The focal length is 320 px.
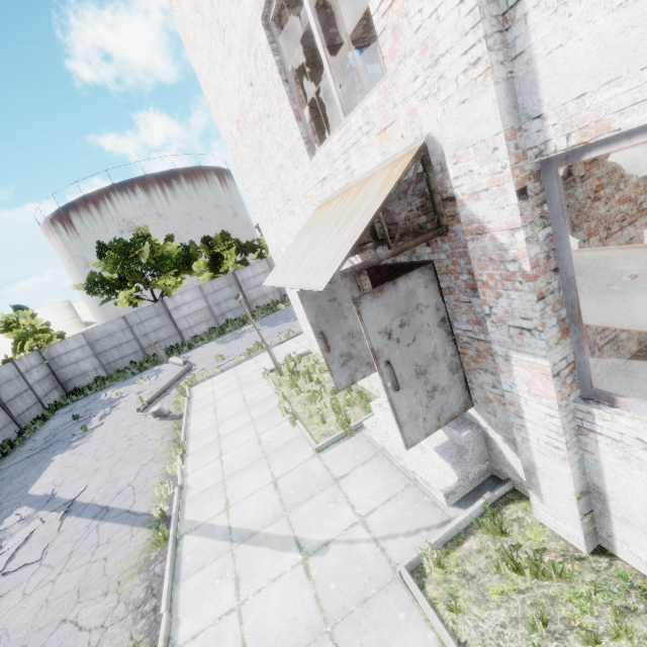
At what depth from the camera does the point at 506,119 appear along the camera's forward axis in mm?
2391

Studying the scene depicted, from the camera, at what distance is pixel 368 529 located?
4781 millimetres

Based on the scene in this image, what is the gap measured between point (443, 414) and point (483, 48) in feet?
12.7

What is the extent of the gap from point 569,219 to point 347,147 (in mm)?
3016

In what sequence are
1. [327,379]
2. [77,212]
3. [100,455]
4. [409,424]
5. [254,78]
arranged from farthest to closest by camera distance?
[77,212], [100,455], [327,379], [254,78], [409,424]

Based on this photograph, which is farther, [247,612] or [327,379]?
[327,379]

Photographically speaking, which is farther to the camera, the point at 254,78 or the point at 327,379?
the point at 327,379

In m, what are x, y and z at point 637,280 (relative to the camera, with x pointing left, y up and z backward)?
(-4.09, 0.56, -4.21)

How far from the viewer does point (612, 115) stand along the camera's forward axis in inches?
77.8

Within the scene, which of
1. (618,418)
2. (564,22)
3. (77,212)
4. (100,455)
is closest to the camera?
(564,22)

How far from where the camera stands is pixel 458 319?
13.4 feet

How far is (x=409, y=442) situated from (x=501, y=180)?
126 inches

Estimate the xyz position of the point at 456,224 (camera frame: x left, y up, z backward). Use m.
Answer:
(-1.41, 1.05, -3.44)

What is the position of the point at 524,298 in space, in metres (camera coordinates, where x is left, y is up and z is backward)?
(-1.77, 0.22, -2.85)

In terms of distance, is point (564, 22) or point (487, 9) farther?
point (487, 9)

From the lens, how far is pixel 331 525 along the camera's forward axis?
509 centimetres

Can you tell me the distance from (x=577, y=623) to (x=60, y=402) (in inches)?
1011

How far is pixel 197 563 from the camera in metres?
5.34

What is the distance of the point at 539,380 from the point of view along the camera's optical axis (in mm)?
3090

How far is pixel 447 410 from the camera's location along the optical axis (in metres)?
4.43

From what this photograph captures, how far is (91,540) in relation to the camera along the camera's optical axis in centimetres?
692

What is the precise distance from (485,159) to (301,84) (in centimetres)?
709

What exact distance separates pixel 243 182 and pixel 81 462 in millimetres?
10980
